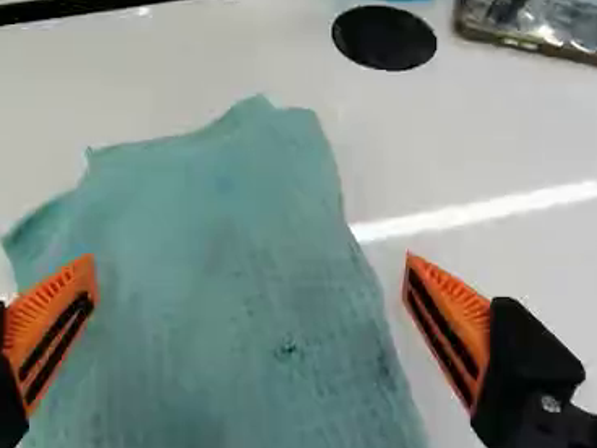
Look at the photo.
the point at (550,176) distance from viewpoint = 29 cm
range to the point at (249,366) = 18 cm
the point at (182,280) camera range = 19 cm
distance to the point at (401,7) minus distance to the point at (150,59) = 6 cm
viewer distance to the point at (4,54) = 28 cm
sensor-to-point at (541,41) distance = 34 cm
